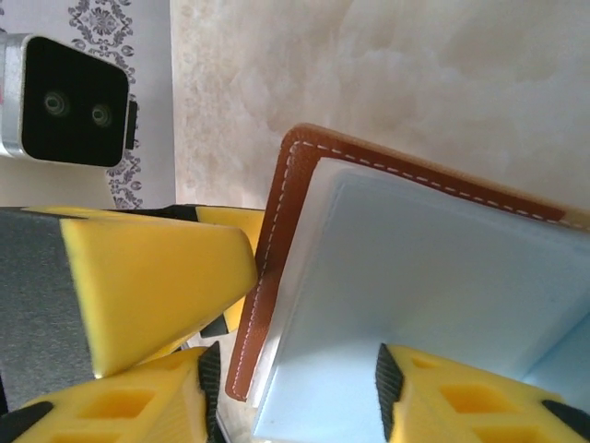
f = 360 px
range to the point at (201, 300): 0.082 m
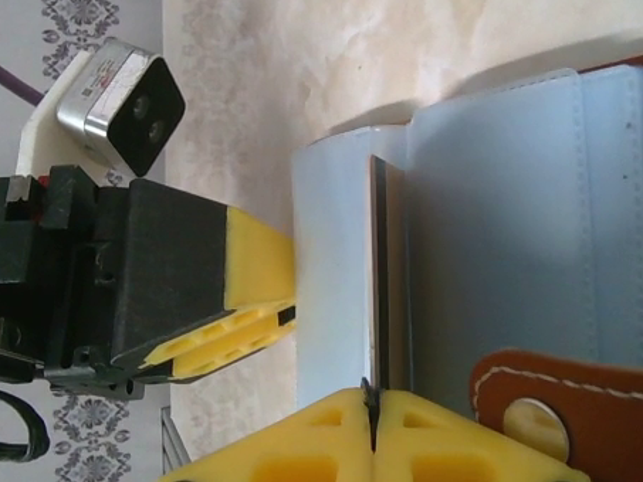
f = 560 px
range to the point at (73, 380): 0.183 m
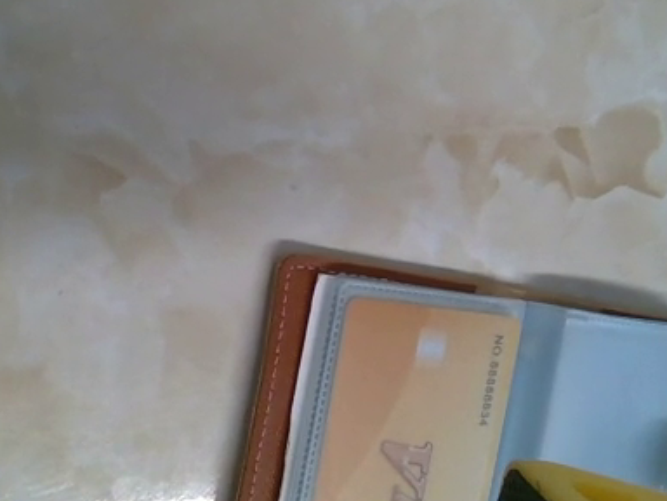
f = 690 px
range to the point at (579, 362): 0.199 m
